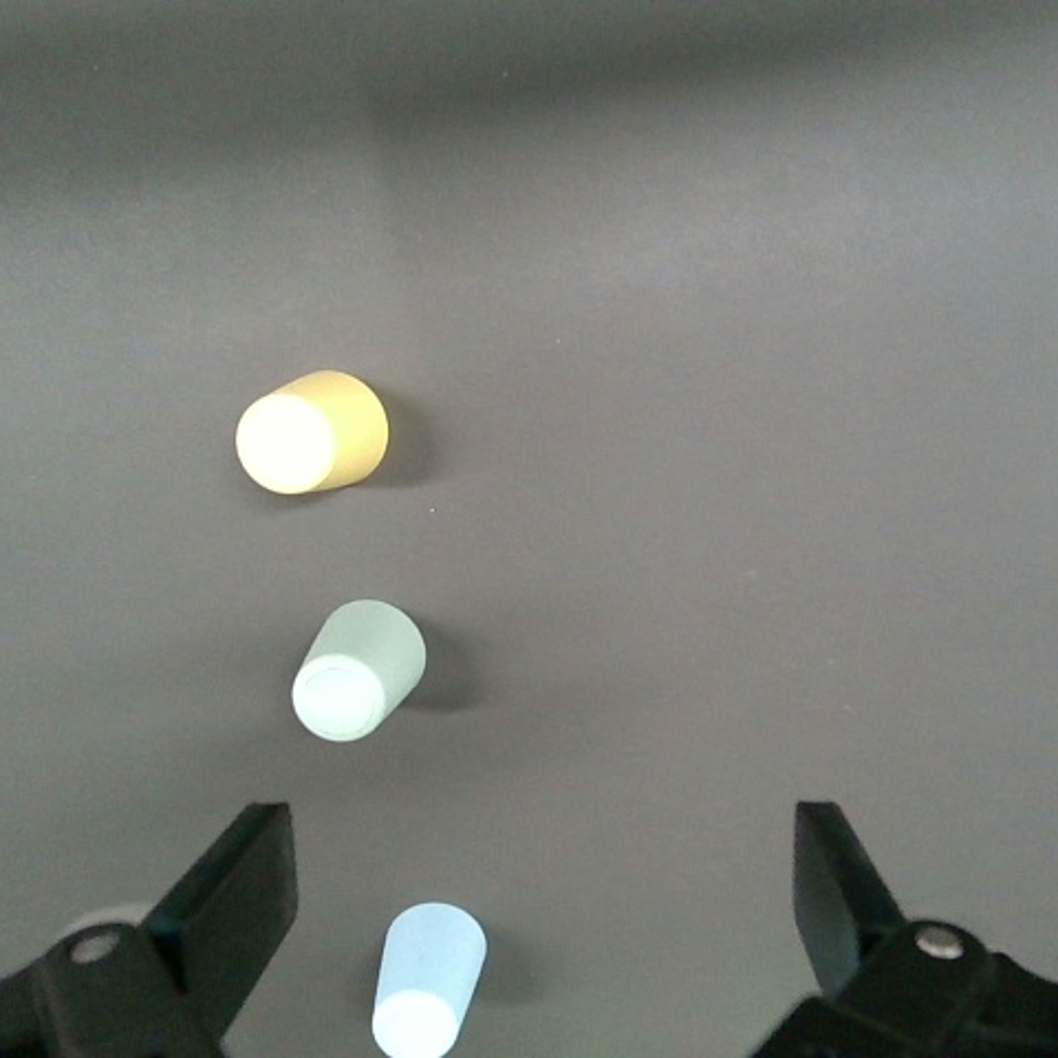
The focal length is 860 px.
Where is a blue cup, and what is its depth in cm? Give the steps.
Pixel: (426, 981)
Opposite edges: (380, 973), (475, 992)
Size in the image = √((475 - 380)² + (992 - 973)²) = 97 px
Actual size ≈ 6.7 cm
Depth = focal length × actual size / size in the image = 860 × 6.7 / 97 = 59.4 cm
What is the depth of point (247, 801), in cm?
62.0
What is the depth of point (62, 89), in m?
0.516
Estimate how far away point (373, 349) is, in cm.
55.2
